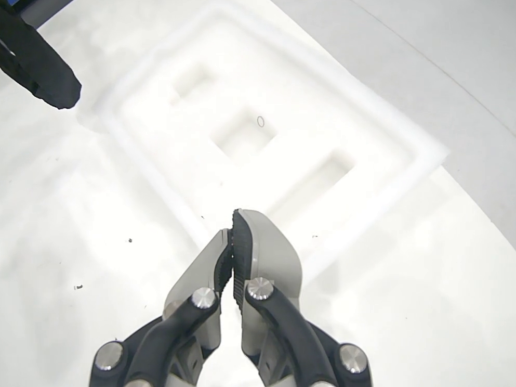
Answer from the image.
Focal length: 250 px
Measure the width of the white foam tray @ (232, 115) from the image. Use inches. The white foam tray @ (232, 115): about 8.3 inches.
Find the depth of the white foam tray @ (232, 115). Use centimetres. About 25.0 centimetres from the camera.
